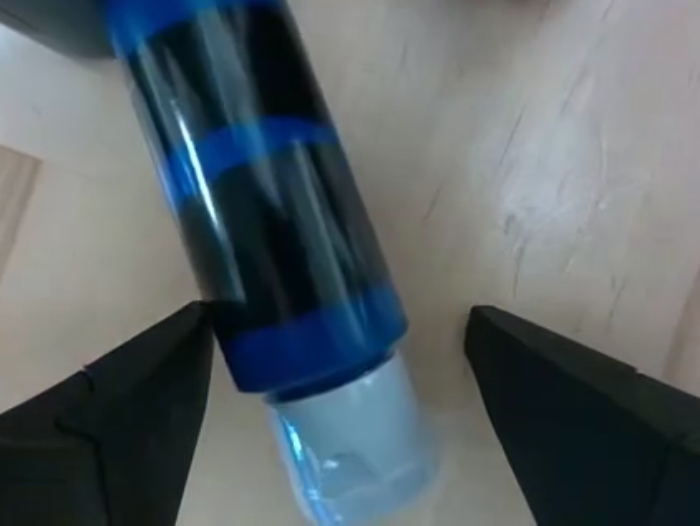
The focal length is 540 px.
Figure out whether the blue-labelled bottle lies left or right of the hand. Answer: left
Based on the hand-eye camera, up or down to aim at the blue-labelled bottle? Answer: up
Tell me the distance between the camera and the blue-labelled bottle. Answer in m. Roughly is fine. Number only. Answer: 0.09
